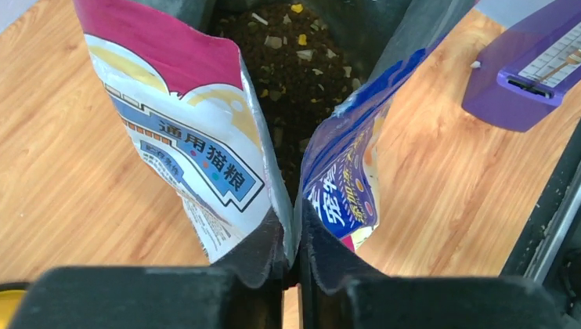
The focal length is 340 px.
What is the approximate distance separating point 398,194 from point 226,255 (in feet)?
1.205

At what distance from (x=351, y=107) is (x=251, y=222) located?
0.070 metres

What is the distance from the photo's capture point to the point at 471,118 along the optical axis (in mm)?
448

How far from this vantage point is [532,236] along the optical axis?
419mm

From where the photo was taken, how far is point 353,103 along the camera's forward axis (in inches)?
4.17

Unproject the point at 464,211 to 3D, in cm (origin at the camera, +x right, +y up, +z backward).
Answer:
(21.7, -5.9, -41.6)

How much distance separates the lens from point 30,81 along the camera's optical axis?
443mm

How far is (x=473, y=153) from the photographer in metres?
0.436

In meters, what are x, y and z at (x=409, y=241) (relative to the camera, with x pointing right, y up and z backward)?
(0.143, -0.093, -0.405)

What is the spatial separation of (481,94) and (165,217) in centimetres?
41.6

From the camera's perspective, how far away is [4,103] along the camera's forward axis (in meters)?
0.434

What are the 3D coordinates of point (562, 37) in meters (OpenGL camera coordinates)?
(0.269, 0.126, -0.326)

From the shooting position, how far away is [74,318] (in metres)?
0.031

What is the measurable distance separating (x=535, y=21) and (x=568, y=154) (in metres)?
0.201

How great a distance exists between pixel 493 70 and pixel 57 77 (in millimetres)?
555

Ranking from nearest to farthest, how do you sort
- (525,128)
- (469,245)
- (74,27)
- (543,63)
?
(543,63)
(469,245)
(525,128)
(74,27)

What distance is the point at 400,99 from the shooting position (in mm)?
452

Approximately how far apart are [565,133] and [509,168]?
3.93 inches

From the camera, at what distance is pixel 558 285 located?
39.1cm

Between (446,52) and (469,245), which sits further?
(446,52)

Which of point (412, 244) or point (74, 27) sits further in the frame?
point (74, 27)

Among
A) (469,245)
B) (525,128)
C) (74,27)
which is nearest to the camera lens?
(469,245)

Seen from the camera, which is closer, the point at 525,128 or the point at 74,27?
the point at 525,128
